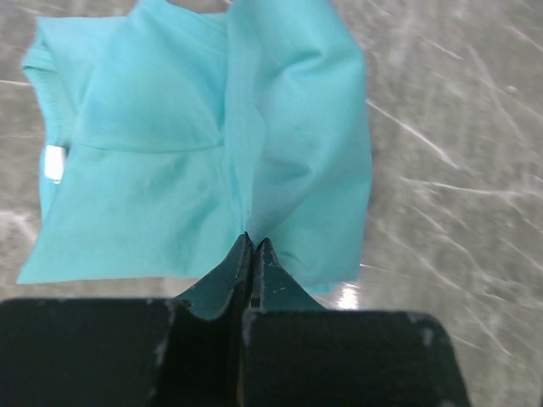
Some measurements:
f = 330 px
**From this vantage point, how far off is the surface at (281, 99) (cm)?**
13.8 cm

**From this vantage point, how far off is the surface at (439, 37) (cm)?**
28.0 cm

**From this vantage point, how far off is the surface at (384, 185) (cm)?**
27.0 cm

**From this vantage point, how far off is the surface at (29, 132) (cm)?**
27.3 cm

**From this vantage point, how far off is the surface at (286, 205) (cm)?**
13.7 cm

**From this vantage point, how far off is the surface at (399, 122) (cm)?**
27.4 cm

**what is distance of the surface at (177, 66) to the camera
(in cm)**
25.8 cm

